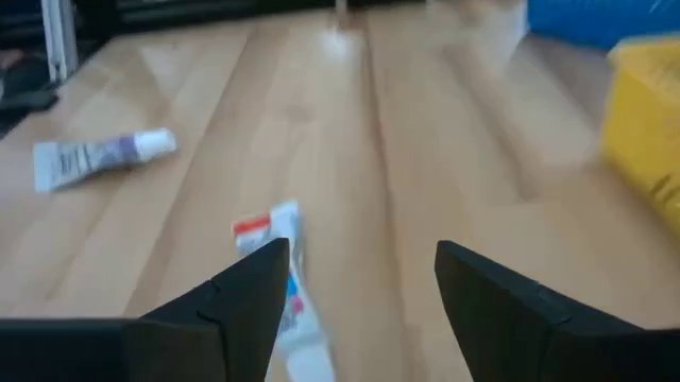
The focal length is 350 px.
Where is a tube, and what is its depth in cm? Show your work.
Position in the image: (67, 162)
Edges: (34, 168), (172, 152)
Apparent size = sqrt((172 - 34)^2 + (168 - 152)^2) = 139 px
Physical size: about 9.6 cm
Depth = focal length * physical size / apparent size = 350 * 9.6 / 139 = 24.2 cm
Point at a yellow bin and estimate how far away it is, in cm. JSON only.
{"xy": [643, 120], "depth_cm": 16.7}
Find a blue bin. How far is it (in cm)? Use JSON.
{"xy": [591, 22], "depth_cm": 27.8}
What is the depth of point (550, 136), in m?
0.220
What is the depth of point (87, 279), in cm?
18.5
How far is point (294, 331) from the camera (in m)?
0.130
